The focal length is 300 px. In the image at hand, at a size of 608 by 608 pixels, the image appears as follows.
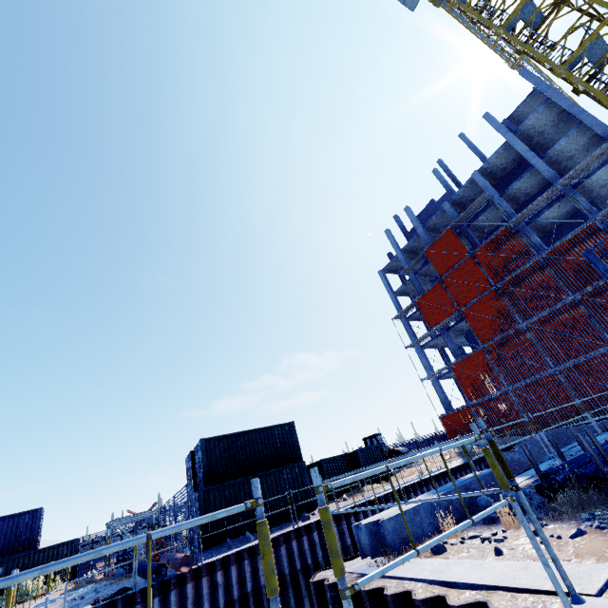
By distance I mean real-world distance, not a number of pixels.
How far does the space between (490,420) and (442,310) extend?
11398 millimetres

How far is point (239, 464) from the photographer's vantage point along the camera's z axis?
17734 mm

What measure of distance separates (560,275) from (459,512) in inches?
982

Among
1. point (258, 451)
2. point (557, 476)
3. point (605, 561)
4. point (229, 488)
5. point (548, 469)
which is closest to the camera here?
point (605, 561)

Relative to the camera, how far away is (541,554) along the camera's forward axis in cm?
238

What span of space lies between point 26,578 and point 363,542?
18.1 ft

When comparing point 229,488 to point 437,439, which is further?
point 437,439

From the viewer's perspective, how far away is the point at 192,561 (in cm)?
1034

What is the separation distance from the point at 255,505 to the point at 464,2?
29803mm

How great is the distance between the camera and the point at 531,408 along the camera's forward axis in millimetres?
24656

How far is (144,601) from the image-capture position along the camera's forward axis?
9.66 metres

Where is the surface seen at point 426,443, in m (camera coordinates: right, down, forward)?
(14.10, 16.08, 35.12)

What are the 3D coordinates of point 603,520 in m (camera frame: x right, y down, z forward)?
(3.72, 2.69, 3.78)

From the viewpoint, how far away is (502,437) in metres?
26.6

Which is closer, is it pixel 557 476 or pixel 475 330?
pixel 557 476

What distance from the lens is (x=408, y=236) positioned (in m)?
43.6

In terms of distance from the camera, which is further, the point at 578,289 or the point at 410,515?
the point at 578,289

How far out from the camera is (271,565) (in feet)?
5.43

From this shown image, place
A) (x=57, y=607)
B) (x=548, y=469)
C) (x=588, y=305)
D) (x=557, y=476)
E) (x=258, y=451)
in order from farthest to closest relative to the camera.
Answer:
(x=588, y=305) → (x=258, y=451) → (x=57, y=607) → (x=548, y=469) → (x=557, y=476)

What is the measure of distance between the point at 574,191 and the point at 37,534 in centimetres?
4785

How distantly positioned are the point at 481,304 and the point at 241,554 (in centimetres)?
2712

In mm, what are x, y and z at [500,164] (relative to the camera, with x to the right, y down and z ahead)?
(20206, -14335, 31312)

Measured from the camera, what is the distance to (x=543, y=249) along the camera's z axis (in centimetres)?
2598
